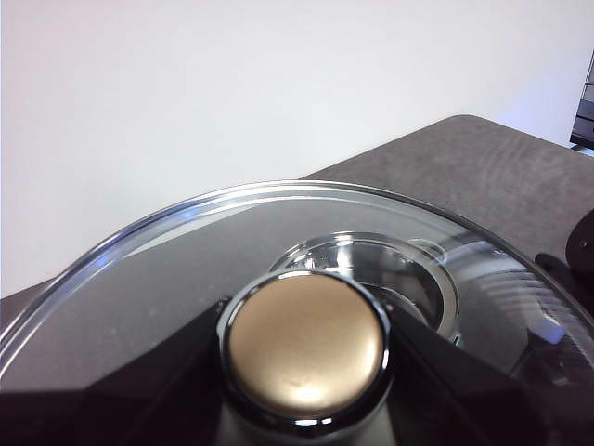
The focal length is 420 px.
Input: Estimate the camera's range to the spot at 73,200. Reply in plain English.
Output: It's about 0.745 m away.
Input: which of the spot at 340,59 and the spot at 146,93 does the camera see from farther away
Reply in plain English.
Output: The spot at 340,59, I'd say.
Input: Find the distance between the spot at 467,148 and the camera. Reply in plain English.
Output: The depth is 1.027 m.
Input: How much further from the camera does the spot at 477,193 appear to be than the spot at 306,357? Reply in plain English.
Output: Roughly 0.776 m.
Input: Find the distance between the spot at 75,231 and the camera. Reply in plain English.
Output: Estimated at 0.775 m.
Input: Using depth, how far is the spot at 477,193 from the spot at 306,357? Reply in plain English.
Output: Close to 0.859 m.
